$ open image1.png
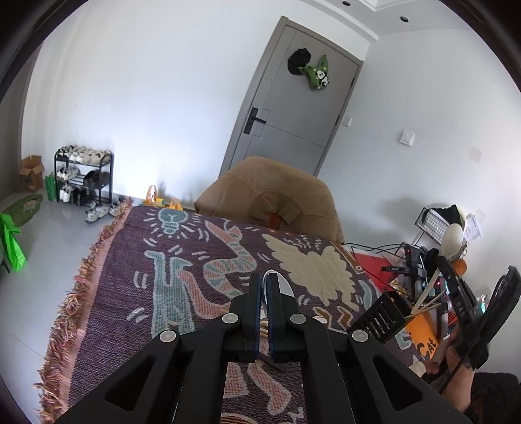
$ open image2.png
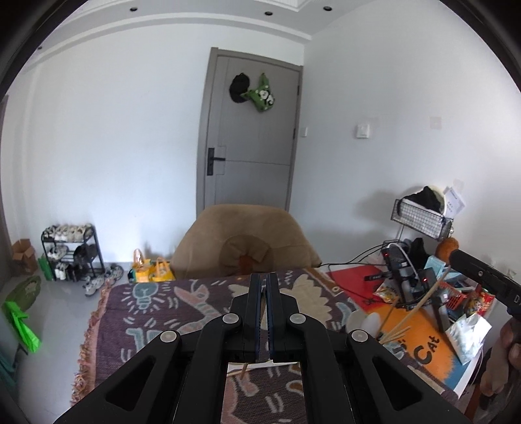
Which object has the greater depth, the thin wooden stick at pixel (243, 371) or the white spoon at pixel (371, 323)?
the thin wooden stick
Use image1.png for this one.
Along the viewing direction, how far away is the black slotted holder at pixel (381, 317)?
28.2 cm
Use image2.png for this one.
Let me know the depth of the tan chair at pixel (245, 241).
77.3 cm
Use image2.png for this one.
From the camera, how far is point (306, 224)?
166.6 cm
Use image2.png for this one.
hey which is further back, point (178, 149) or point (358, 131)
point (178, 149)
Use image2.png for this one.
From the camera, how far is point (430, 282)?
40.8 cm
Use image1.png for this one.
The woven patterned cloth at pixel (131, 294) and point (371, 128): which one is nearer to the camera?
the woven patterned cloth at pixel (131, 294)
